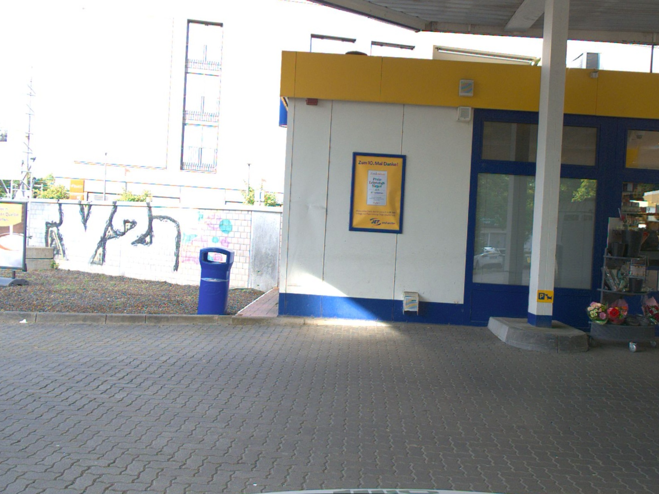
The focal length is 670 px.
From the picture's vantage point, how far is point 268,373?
6.51 meters

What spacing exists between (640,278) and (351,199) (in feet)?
12.7

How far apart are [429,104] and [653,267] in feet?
12.5

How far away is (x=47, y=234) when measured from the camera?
18947mm

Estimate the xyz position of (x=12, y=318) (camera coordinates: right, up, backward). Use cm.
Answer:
(-444, -96, -950)

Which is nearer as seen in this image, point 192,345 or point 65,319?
point 192,345

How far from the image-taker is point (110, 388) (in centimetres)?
600

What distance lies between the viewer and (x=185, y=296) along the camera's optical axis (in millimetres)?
12245

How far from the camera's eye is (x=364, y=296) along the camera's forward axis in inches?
364

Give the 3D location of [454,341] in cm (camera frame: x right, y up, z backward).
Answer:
(154, -111, -811)

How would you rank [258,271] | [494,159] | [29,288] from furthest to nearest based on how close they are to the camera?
[258,271] → [29,288] → [494,159]

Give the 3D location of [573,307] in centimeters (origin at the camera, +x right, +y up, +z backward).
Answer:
(342, -81, -922)

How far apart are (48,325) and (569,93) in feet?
25.4

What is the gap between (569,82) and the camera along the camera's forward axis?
29.7 ft

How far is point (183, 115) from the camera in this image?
39502mm

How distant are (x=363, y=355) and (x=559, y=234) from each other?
3664 mm

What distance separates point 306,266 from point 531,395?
4.07 m

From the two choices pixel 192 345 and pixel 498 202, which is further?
pixel 498 202

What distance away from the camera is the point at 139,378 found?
254 inches

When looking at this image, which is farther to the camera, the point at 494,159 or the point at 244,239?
the point at 244,239

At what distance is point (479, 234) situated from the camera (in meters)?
9.26

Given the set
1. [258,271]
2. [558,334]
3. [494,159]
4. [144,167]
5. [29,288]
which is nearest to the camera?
[558,334]

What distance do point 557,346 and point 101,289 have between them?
8.68 metres
